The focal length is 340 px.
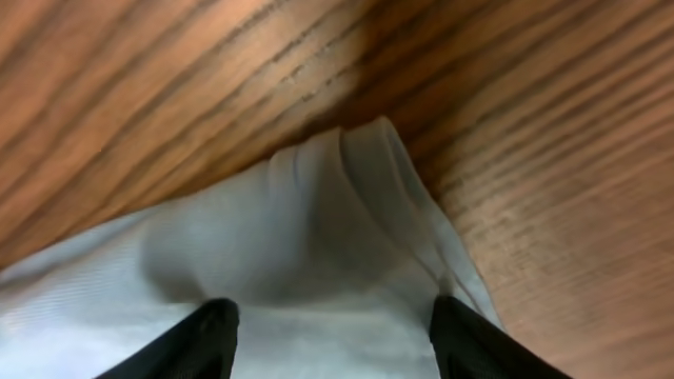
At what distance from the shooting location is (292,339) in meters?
0.104

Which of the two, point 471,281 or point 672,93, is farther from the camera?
point 471,281

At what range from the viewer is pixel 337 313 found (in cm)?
9.8

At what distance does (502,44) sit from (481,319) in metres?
0.059

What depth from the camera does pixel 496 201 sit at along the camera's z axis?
8.6 centimetres

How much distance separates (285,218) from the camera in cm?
8.7

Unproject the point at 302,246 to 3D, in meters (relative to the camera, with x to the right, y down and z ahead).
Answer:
(-0.008, 0.015, 0.090)

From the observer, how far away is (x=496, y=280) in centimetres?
9.8

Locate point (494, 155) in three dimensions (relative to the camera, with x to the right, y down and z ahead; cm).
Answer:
(3.8, -0.8, 8.1)

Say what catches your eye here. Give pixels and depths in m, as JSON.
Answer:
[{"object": "shirt", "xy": [316, 232], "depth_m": 0.088}]

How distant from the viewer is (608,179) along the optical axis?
0.266ft

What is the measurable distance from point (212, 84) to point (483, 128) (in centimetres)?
6.3

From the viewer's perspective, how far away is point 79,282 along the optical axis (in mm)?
99

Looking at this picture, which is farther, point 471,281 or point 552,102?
point 471,281

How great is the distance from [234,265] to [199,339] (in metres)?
0.025

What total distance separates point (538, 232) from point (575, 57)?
1.71 inches

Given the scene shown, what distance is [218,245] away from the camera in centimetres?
9.1
